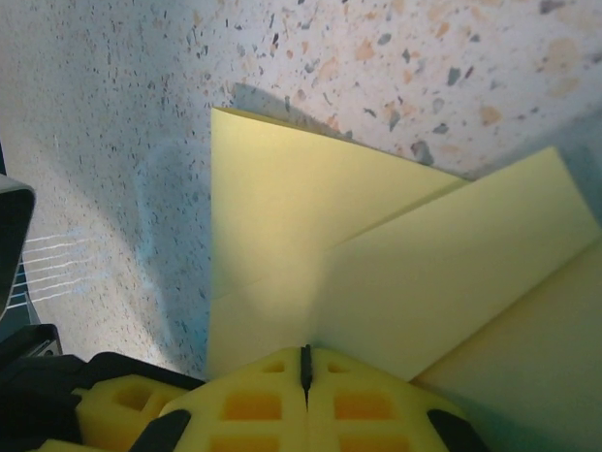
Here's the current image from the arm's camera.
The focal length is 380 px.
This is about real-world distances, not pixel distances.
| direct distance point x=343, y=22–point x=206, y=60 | 51mm |
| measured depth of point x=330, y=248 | 83mm |
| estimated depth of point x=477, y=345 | 63mm |
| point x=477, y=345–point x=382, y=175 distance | 34mm |
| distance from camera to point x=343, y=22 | 71mm |
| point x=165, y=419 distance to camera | 60mm |
